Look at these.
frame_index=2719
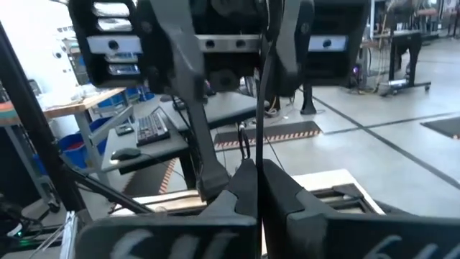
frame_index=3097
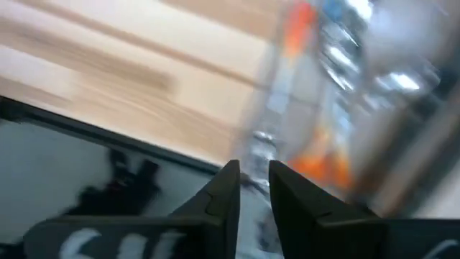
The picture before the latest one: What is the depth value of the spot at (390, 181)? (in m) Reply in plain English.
The spot at (390, 181) sits about 2.0 m away.
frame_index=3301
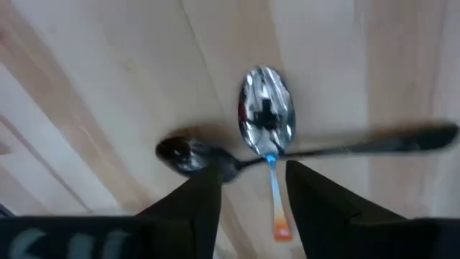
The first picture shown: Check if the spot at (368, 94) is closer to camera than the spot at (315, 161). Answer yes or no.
No.
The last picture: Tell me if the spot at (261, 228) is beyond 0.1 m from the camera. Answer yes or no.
Yes.
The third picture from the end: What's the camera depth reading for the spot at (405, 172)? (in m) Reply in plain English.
About 2.1 m from the camera.
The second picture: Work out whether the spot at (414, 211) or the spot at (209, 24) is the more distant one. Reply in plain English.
The spot at (414, 211) is further.
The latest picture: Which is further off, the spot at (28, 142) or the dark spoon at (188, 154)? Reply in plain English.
The spot at (28, 142).
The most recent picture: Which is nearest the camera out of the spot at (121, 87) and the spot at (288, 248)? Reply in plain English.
That's the spot at (121, 87).
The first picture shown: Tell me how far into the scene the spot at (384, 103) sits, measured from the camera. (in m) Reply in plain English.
I'd estimate 4.0 m.
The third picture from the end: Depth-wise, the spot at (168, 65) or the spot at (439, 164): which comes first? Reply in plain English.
The spot at (168, 65).
